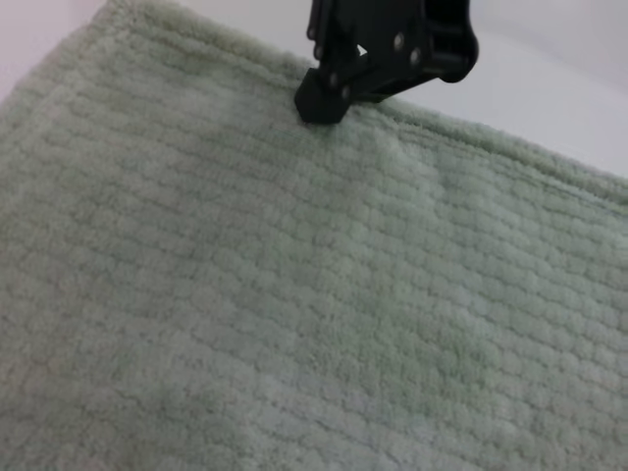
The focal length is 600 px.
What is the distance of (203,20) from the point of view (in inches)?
11.03

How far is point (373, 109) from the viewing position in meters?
0.276

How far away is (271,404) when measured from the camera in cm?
20.0

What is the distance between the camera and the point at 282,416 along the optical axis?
198 mm

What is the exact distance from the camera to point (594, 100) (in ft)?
1.030

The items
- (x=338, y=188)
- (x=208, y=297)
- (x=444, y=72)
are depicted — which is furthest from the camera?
(x=338, y=188)

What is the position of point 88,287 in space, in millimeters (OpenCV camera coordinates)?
(-76, 17, 210)

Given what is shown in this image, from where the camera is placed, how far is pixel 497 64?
318mm

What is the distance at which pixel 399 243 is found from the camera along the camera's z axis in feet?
0.789

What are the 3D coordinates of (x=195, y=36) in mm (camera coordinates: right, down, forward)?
(-51, -93, 277)

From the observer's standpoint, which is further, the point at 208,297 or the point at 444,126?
the point at 444,126

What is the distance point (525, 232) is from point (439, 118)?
0.066m

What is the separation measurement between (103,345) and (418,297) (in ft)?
0.377

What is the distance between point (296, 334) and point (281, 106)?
10.8cm

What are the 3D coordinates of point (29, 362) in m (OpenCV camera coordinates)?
(-0.089, 0.040, 0.193)

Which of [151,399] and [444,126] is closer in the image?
[151,399]

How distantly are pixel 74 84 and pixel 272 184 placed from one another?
9.4 centimetres

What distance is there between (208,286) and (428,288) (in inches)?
3.31

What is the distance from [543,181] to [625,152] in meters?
0.061

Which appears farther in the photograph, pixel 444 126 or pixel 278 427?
pixel 444 126

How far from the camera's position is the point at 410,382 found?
21.1 centimetres

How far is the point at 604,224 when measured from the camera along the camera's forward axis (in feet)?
0.861

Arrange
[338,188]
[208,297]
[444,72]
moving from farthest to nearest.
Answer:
[338,188] → [208,297] → [444,72]
